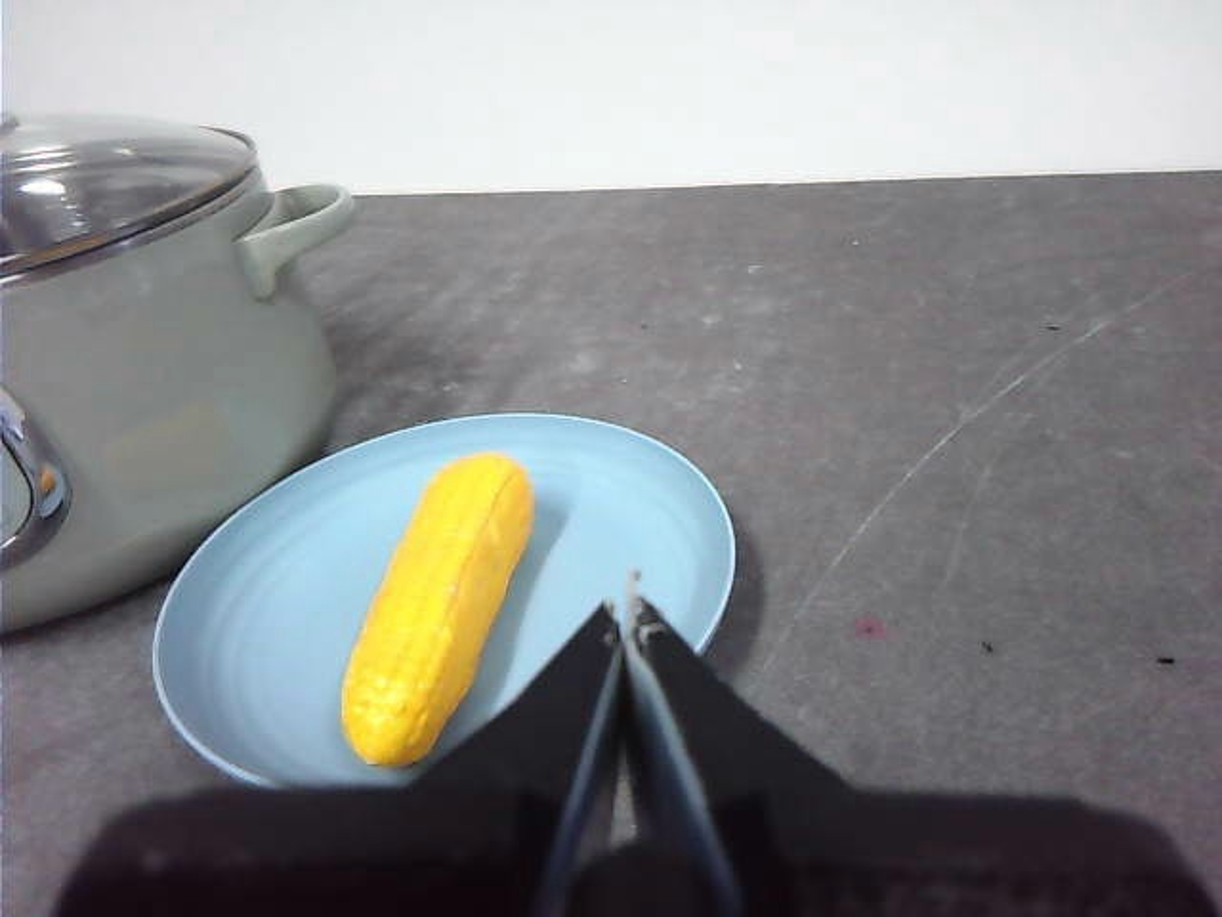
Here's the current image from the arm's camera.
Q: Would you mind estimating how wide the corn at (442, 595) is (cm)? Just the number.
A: 3.9
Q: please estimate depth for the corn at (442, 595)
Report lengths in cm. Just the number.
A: 27.3
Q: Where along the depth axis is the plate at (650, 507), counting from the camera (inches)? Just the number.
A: 13.8
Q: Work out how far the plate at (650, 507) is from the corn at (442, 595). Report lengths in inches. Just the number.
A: 4.2
